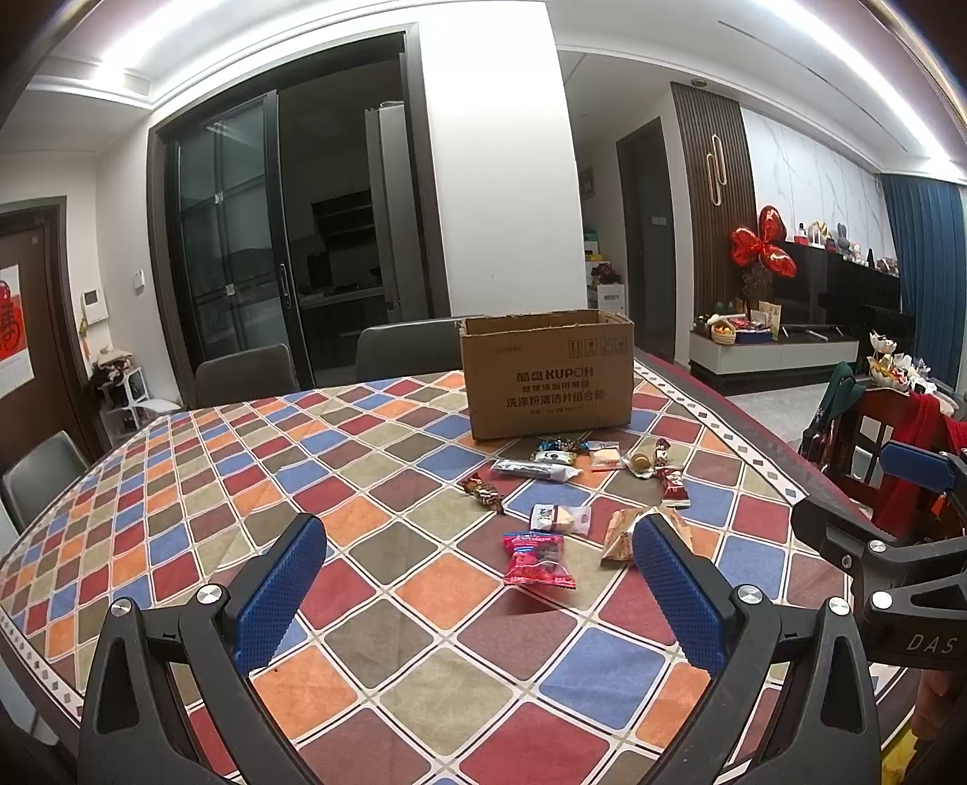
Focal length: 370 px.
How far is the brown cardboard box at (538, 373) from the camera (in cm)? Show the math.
True size: about 22.6 cm
Opposite edges: (465, 379), (632, 367)
Size in the image = sqrt((632 - 465)^2 + (379 - 367)^2) = 167 px
Distance = focal length * true size / size in the image = 370 * 22.6 / 167 = 50.1 cm
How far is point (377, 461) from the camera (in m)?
0.502
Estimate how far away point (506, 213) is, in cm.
135.7
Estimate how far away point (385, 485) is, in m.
0.445
